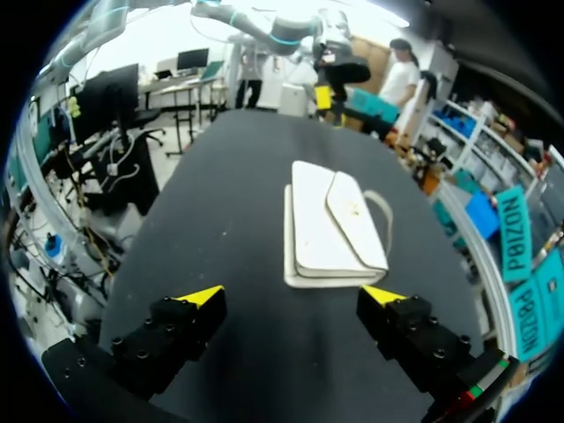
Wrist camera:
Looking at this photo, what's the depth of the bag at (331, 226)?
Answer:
238 mm
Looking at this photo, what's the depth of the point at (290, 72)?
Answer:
2335 mm
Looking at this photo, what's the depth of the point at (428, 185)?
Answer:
1768 mm
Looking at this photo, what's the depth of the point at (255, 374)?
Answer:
148 mm
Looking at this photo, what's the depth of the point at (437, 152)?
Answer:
1466 mm
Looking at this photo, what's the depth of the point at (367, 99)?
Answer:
1120 mm
